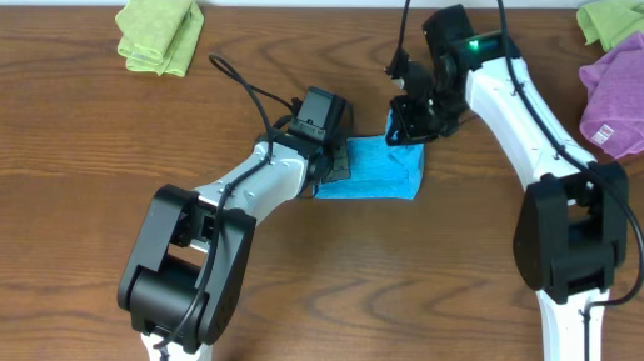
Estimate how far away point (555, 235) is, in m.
0.535
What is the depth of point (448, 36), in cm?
72.2
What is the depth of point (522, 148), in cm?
57.8
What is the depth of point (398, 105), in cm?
79.6
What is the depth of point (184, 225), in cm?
53.8
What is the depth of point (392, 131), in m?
0.881
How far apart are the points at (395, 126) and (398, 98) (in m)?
0.076
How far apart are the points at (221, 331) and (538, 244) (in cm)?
31.3
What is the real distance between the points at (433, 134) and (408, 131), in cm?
4.4
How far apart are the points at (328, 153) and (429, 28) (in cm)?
22.1
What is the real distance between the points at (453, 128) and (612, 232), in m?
0.341
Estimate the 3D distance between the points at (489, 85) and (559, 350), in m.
0.298
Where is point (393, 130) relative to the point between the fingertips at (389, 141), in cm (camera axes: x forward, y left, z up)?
-2.4, -0.4, 1.4
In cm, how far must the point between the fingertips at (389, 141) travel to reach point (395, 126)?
3.7
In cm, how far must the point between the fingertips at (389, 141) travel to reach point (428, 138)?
9.9
